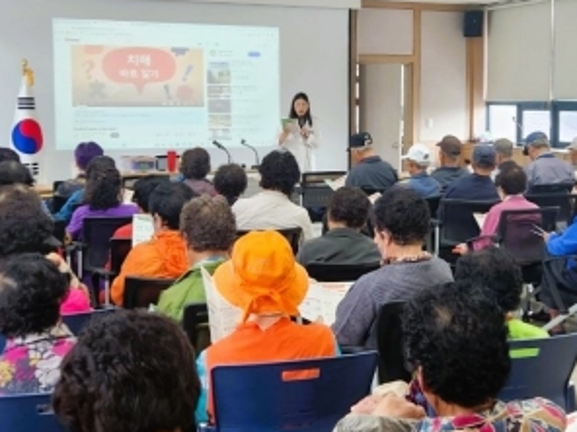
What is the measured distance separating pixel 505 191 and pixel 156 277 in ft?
8.85

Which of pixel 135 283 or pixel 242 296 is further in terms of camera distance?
pixel 135 283

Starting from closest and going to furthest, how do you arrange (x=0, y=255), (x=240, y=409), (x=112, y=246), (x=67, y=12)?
(x=240, y=409) → (x=0, y=255) → (x=112, y=246) → (x=67, y=12)

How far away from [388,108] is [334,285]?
10.3 metres

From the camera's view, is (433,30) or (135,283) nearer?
(135,283)

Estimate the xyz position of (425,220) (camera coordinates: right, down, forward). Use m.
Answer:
(0.54, 0.02, 3.38)

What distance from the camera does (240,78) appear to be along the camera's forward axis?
37.5 feet

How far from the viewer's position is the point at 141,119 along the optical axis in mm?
11042

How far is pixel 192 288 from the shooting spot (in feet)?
10.7

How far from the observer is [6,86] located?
10.4 metres

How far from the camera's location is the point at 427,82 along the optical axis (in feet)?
42.7

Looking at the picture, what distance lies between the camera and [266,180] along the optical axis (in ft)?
17.1

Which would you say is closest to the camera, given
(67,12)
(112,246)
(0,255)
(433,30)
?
(0,255)

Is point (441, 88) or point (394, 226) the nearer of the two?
point (394, 226)

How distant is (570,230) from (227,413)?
10.7 ft

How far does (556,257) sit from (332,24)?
290 inches

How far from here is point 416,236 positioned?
340 centimetres

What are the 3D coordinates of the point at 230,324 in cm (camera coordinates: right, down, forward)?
(-19, 35, 286)

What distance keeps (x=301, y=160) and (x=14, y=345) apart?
9492mm

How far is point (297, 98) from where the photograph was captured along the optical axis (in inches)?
453

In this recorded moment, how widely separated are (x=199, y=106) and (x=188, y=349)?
984cm

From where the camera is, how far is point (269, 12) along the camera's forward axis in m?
11.4

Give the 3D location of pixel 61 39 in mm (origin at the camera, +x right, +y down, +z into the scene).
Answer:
(-2740, -2135, 10598)
